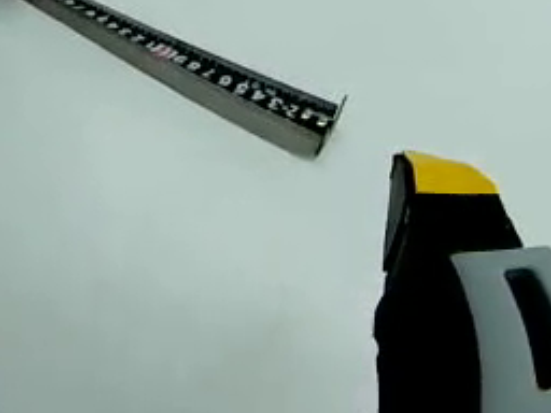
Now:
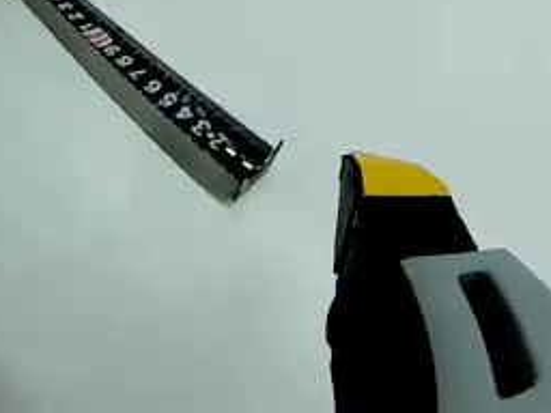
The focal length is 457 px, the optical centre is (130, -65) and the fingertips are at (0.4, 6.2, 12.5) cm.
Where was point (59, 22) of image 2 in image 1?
[124, 46]
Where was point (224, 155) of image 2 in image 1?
[301, 120]
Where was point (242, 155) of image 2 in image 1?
[314, 116]
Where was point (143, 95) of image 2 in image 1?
[219, 89]
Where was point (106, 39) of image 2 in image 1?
[171, 52]
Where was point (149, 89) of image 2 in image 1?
[222, 83]
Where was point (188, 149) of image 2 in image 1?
[269, 122]
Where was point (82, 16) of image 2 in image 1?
[144, 37]
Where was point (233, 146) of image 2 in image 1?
[305, 110]
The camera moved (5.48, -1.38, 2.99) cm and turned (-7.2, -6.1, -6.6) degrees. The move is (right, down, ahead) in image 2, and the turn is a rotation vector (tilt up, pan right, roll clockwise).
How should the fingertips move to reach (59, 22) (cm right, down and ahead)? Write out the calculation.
Same point in image 1: (124, 46)
Lens distortion: small
With the camera's turn undone = (124, 46) rotated by (7.2, 6.1, 6.6) degrees = (163, -12)
Disparity in x = 163 - 59 = 104 px
Pixels from centre = 163 - 130 = 33 px
Depth = (focal length · move right - pixels from centre · move ahead) / disparity = (457 · 5.48 - 33 · 2.99) / 104 = (2504.36 - 98.67) / 104 = 2405.69 / 104 = 23.1 cm
Right of the camera ≈ -3.7 cm
Down from the camera ≈ 4.5 cm
Offset = (right, down, depth) - fingertips = (-3.7, 4.5, 23.1) - (0.4, 6.2, 12.5) = (-4.1, -1.7, 10.6) cm
Would closing now pinch that exact spot? no
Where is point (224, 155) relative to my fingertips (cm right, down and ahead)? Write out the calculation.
Same point in image 1: (301, 120)
Lens distortion: too large to triangulate
Depth by eye ≈ 16.2 cm
Right of the camera ≈ 3.7 cm
Down from the camera ≈ 8.7 cm
Offset = (right, down, depth) - fingertips = (3.7, 8.7, 16.2) - (0.4, 6.2, 12.5) = (3.3, 2.5, 3.7) cm
Would closing now pinch that exact spot? no
